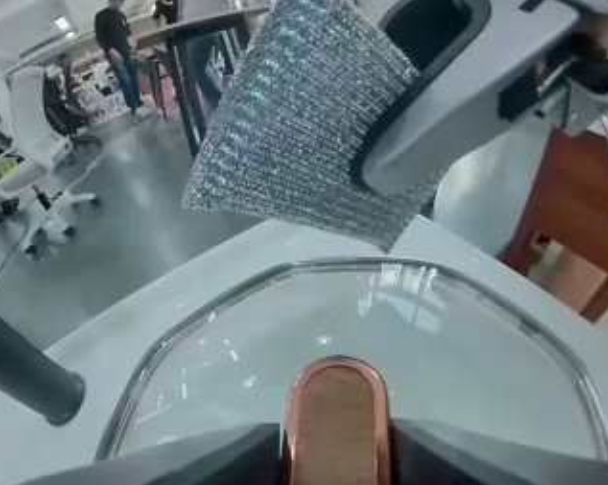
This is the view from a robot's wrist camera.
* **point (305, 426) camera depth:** 0.09 metres
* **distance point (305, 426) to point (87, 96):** 5.55 metres
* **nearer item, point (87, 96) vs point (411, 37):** point (411, 37)
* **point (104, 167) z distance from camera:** 2.27 metres
